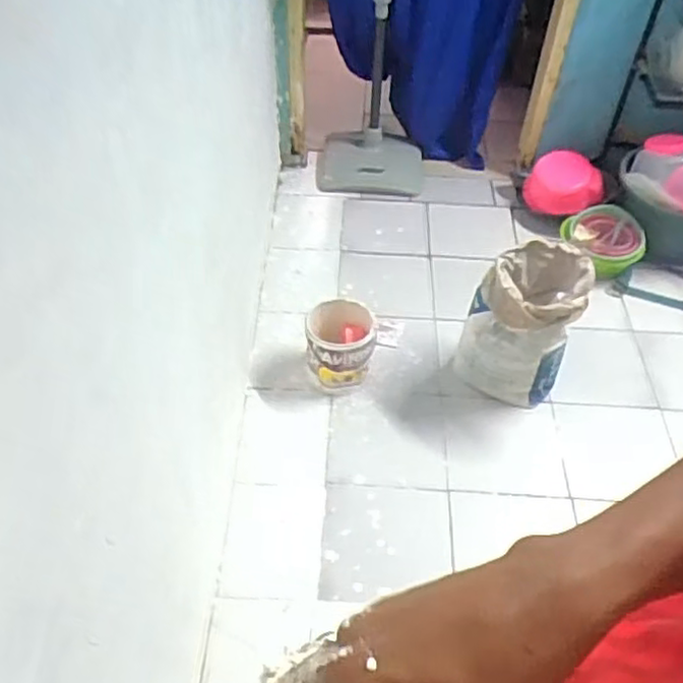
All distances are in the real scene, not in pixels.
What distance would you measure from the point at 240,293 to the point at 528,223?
934 millimetres

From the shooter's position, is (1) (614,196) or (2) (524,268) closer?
(2) (524,268)

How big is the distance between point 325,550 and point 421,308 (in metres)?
0.86

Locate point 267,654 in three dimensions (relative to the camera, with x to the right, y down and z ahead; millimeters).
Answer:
(-145, 616, 1394)

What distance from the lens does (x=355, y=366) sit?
1.73 m

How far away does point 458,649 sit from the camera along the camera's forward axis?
27.6cm

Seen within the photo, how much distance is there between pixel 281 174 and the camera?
88.59 inches

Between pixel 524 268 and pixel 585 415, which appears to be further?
pixel 585 415

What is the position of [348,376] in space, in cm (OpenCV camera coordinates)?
(1.6, 8.7, 175.5)

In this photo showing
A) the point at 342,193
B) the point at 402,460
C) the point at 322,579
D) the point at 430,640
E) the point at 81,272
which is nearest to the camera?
the point at 430,640

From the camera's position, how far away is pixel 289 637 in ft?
4.66

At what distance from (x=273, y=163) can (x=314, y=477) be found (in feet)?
3.19

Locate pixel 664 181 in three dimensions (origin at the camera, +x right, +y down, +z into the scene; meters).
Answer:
(0.942, -0.467, 2.066)

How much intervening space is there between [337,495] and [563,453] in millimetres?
556

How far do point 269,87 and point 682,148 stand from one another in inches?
47.55

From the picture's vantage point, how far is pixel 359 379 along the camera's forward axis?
1780 mm

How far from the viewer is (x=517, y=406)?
178.0 centimetres

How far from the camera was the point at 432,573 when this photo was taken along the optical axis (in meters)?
1.50

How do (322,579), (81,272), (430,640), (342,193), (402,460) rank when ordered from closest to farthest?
1. (430,640)
2. (322,579)
3. (402,460)
4. (81,272)
5. (342,193)

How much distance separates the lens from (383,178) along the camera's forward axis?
7.609 feet

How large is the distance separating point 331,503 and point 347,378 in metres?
0.32

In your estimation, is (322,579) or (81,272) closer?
(322,579)

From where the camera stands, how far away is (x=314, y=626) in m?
1.41
